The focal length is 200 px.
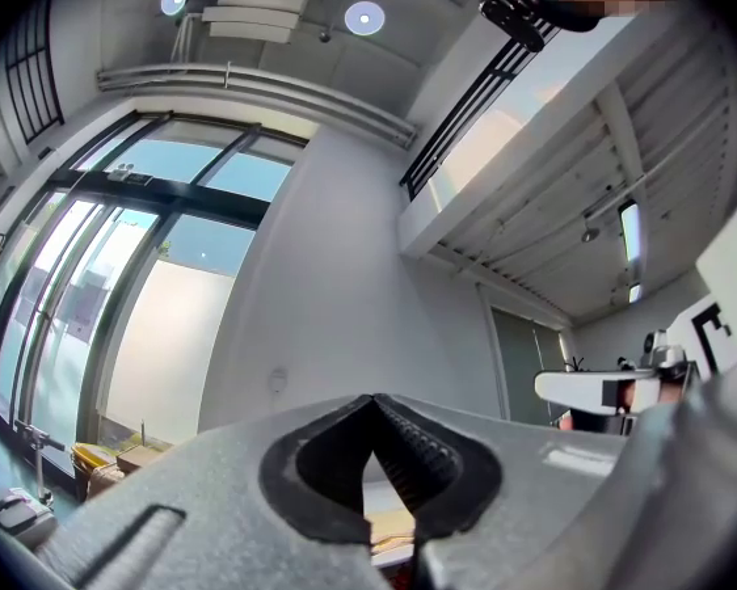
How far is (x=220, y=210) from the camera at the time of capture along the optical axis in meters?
1.404

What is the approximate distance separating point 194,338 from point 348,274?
113.0cm

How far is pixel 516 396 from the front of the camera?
1.923 m

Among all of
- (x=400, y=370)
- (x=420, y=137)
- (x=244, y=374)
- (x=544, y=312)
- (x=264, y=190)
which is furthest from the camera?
(x=544, y=312)

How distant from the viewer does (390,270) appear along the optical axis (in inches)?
62.67

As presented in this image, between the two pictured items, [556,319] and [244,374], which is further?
[556,319]

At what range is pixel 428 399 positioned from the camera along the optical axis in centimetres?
123.8

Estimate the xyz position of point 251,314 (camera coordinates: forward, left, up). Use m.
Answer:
(1.013, 0.656, -0.104)

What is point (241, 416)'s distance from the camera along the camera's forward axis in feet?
2.563

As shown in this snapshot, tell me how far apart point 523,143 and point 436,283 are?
1.276 metres

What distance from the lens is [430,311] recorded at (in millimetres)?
1598

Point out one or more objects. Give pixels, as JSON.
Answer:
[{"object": "tall windows", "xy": [74, 295]}]

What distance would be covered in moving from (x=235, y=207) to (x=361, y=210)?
1.122 metres

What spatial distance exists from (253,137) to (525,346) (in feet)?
16.322

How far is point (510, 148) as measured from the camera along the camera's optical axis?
33.08 inches

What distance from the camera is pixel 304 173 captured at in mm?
1675

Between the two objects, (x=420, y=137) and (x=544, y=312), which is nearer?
(x=420, y=137)

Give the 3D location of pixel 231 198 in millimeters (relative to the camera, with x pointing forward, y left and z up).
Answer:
(1458, 1209, 857)
